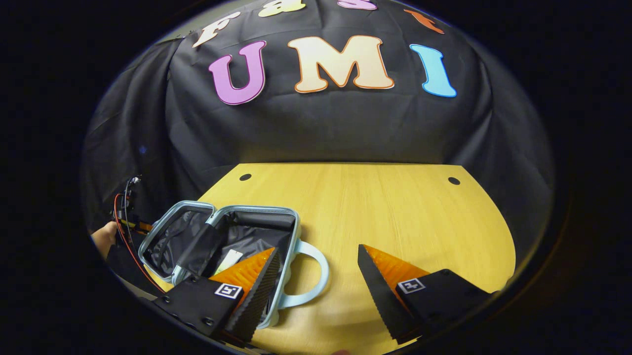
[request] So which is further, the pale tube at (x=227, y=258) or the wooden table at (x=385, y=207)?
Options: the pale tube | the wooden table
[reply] the wooden table
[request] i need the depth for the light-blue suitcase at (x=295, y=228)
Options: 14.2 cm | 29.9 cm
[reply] 29.9 cm
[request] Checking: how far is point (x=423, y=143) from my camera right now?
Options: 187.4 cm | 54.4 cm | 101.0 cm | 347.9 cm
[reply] 54.4 cm
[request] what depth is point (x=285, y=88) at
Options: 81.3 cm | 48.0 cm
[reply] 48.0 cm
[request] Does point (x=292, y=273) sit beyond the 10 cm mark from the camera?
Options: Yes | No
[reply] Yes
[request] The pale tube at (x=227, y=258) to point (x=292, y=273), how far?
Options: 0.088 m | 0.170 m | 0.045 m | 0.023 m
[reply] 0.170 m
